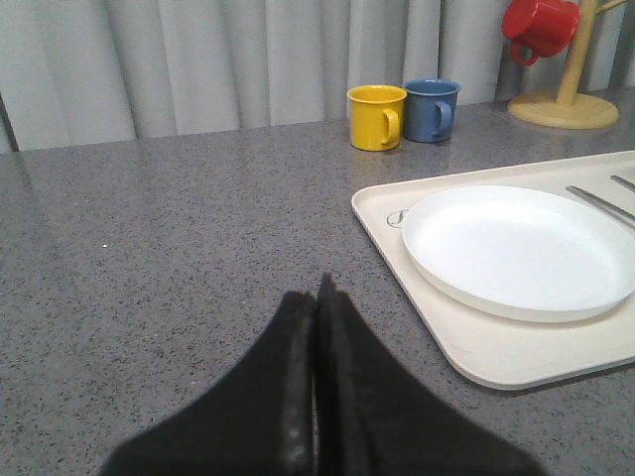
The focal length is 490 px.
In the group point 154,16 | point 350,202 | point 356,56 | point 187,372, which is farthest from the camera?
point 356,56

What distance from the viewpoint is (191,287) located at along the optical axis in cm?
39.4

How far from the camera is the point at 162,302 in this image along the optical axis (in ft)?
1.244

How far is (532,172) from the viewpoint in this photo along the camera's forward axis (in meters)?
0.556

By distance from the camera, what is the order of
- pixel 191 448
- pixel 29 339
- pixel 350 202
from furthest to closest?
pixel 350 202, pixel 29 339, pixel 191 448

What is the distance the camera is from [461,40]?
2.444ft

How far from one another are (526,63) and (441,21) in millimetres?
144

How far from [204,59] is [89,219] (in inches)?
11.31

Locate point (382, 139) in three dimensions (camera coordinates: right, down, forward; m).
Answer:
(0.083, -0.099, 0.627)

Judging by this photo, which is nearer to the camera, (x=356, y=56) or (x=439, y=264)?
(x=439, y=264)

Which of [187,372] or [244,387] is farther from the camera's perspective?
[187,372]

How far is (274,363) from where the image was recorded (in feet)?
0.267

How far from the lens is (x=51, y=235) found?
47.2 cm

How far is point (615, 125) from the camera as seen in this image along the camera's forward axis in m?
0.694

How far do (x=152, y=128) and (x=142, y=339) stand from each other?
0.440 m

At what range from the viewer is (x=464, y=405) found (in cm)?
29.0

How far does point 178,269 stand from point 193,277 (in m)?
0.020

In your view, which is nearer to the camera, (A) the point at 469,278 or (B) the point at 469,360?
(B) the point at 469,360

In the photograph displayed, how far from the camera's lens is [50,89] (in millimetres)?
642

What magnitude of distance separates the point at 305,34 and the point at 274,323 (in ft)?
2.128

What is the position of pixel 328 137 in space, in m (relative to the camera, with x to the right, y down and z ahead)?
(0.015, -0.111, 0.687)

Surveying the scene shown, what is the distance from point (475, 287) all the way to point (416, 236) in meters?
0.075

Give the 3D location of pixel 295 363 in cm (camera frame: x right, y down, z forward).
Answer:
(-0.4, 2.5, 8.1)
